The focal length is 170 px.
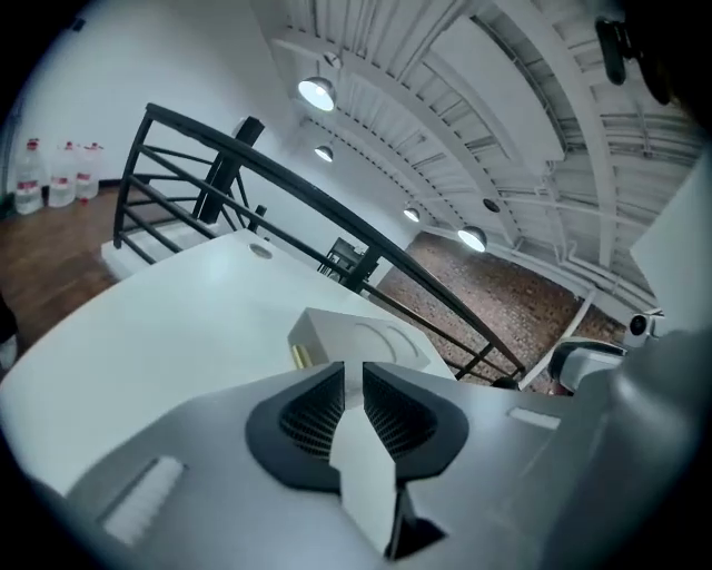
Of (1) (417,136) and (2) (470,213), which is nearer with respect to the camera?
(1) (417,136)

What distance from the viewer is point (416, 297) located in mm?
5014

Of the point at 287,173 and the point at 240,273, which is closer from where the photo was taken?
the point at 240,273

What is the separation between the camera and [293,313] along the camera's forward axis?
0.969 feet

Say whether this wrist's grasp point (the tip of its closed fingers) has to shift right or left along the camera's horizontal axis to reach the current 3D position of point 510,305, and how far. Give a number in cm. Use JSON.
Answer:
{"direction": "right", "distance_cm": 294.9}

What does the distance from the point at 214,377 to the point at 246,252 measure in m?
0.298

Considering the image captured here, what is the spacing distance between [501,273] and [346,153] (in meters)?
5.986

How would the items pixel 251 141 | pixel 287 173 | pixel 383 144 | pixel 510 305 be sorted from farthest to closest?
pixel 383 144 → pixel 510 305 → pixel 251 141 → pixel 287 173

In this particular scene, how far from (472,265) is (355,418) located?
184.79 inches

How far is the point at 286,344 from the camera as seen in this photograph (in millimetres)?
228

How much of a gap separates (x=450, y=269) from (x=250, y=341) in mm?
5054

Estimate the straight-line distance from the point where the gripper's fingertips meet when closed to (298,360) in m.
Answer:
0.102

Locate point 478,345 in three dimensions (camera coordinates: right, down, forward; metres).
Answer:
(2.390, 1.210, 2.729)

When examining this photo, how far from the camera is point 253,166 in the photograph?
522 millimetres

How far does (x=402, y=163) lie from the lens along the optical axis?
378.5 centimetres

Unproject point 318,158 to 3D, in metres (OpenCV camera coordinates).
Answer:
(-1.284, -4.359, 5.017)

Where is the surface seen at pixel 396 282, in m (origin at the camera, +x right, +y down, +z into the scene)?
(1.578, -0.047, 6.361)

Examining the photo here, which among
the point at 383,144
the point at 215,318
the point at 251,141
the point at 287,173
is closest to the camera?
the point at 215,318

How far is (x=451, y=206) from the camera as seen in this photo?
14.371 feet

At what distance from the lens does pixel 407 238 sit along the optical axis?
21.898ft

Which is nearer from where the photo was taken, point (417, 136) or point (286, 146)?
point (417, 136)

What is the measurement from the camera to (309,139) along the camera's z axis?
4.695m

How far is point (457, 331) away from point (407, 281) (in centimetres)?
279.8

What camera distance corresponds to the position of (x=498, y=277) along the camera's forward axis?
9.834 feet

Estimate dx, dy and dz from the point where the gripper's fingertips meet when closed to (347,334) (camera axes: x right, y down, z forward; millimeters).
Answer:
(-19, 16, 113)

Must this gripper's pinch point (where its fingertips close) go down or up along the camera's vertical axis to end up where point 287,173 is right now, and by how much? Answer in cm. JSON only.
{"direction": "up", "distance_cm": 47.3}

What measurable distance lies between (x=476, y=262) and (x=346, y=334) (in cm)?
465.9
